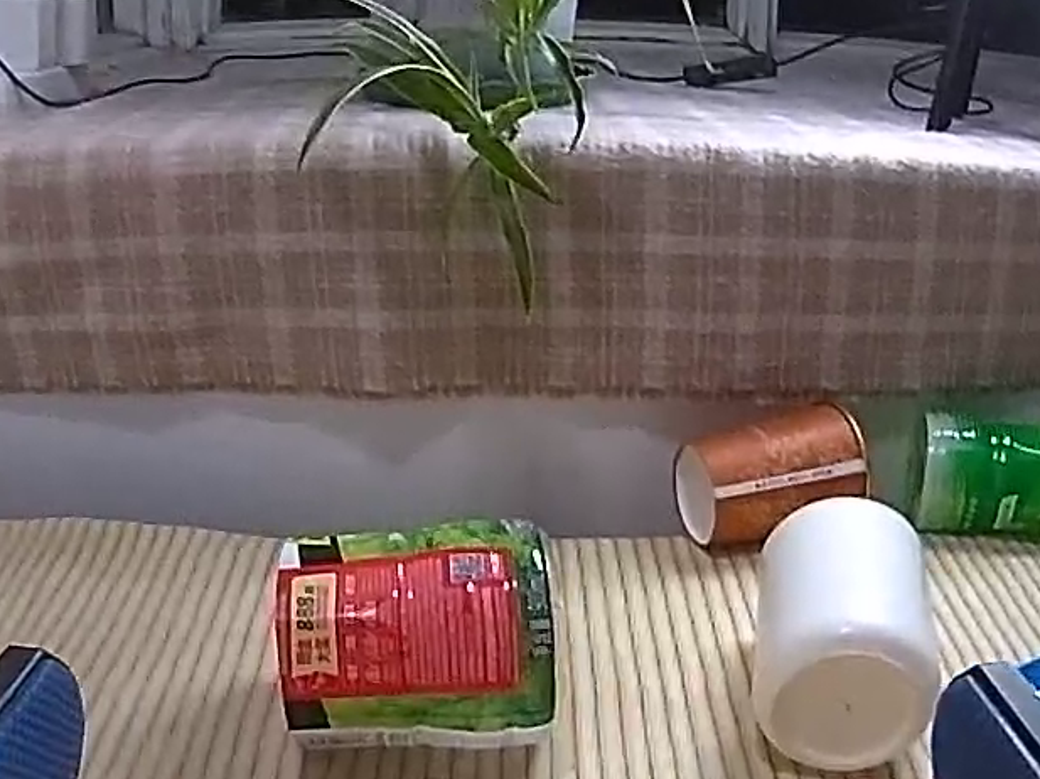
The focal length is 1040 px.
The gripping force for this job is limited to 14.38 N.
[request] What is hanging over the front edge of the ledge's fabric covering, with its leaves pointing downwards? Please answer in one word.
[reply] Plant
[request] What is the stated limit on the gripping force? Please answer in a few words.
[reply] 14.38 N
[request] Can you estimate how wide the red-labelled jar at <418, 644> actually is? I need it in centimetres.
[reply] 9.3 cm
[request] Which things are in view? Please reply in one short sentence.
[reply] The view shows a leafy plant, dark cables, a plaid cloth, a container with a red label, an orange-brown cup, a white container, a green container and parts of the gripper on a striped surface.
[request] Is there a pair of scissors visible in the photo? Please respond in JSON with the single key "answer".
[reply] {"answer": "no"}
